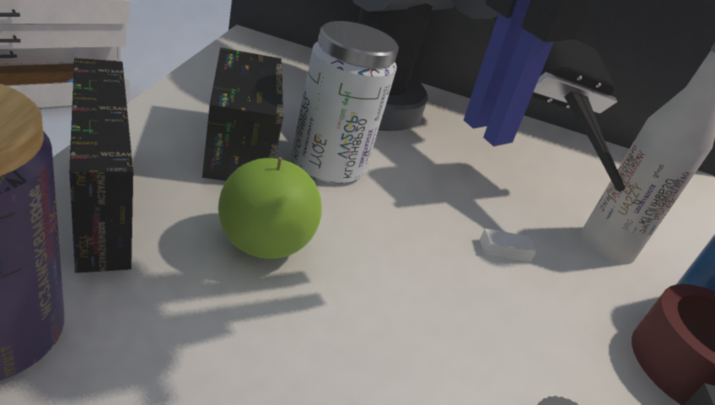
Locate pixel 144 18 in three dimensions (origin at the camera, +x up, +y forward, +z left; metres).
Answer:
(0.822, 2.570, 0.954)

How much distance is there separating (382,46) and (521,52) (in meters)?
0.18

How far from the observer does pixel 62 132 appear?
1.74 meters

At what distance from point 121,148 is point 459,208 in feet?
1.11

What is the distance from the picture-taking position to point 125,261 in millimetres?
413

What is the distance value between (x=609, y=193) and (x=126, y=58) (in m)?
2.08

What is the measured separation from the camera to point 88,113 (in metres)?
0.41

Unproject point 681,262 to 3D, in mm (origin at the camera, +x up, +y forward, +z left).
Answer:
(-65, 615, -347)

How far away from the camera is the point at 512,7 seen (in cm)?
35.6

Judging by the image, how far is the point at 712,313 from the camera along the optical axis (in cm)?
49.2

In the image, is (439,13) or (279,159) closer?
(279,159)

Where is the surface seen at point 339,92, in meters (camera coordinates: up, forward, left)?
(0.098, 0.513, 0.016)

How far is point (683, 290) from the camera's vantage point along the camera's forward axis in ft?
1.59

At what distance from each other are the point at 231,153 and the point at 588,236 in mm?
369

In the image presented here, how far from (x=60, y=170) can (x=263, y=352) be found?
0.25m

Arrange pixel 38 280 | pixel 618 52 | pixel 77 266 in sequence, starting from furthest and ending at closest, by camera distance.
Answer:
1. pixel 618 52
2. pixel 77 266
3. pixel 38 280

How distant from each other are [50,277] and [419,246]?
30.8cm

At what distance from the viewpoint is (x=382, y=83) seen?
51.9 centimetres

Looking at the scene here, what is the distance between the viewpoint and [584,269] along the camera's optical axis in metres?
0.56

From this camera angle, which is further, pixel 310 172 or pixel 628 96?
pixel 628 96

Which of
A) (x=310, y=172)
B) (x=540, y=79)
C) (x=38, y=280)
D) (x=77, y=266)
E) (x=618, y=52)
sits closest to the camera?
(x=38, y=280)

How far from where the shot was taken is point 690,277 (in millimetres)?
521

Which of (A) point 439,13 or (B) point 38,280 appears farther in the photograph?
(A) point 439,13
